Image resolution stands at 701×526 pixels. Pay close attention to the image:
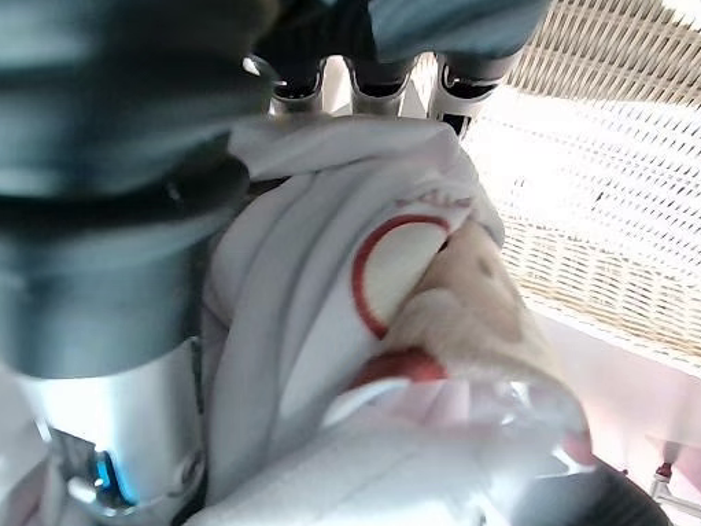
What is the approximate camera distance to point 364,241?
7.6 centimetres

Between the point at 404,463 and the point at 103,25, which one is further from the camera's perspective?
the point at 404,463

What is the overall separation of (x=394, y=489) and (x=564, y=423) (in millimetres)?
35

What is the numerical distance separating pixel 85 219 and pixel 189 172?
0.59 inches

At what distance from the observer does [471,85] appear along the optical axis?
106mm

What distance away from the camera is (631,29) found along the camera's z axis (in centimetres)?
30.2

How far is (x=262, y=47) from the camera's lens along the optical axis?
0.083 meters

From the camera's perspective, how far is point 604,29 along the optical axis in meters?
0.309

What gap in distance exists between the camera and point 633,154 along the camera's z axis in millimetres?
352

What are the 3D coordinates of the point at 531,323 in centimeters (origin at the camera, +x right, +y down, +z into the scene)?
(3.3, 1.1, 8.2)

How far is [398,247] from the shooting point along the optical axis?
0.075 metres

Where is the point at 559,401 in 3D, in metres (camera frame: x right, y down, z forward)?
(0.037, 0.025, 0.079)

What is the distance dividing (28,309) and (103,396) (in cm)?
1.8

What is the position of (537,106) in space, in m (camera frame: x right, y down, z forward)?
(0.141, -0.118, 0.359)

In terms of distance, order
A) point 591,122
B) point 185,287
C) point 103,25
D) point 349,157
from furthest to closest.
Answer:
point 591,122
point 349,157
point 185,287
point 103,25

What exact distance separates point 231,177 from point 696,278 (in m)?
0.449

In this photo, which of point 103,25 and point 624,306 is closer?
point 103,25

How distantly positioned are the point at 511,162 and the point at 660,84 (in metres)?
0.110

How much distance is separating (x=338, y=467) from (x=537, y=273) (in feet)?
1.288

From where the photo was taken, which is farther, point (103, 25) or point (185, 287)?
point (185, 287)

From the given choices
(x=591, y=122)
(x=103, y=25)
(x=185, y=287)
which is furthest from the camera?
(x=591, y=122)

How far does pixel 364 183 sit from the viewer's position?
84 millimetres

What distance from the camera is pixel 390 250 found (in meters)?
0.075
